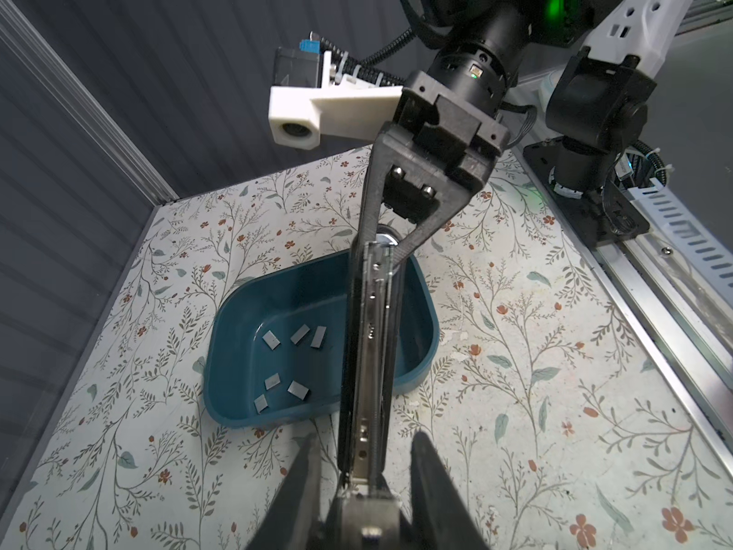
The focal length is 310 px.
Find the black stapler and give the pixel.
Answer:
(371, 333)

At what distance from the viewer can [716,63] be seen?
1.646 feet

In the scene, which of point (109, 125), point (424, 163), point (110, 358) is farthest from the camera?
point (109, 125)

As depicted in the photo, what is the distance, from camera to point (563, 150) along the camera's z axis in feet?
1.265

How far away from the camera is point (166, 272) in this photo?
54.0 centimetres

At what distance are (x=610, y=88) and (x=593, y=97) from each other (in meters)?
0.014

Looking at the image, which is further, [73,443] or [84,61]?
[84,61]

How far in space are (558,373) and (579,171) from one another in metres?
0.235

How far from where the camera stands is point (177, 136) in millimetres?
644

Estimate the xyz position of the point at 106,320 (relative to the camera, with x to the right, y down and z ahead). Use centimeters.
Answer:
(-42.9, 7.0, 50.7)

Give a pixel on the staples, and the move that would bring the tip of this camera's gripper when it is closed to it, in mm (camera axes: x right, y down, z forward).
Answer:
(298, 389), offset (-76, 71, 256)

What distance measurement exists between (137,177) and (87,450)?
1.733ft

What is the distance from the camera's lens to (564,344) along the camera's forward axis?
0.318 metres

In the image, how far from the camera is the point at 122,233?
2.043 feet

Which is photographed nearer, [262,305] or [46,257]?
[262,305]

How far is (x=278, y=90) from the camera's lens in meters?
0.188

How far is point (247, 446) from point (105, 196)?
563 mm

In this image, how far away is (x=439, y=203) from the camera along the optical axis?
186mm

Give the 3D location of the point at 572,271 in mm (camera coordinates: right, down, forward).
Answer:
(240, -4, 361)
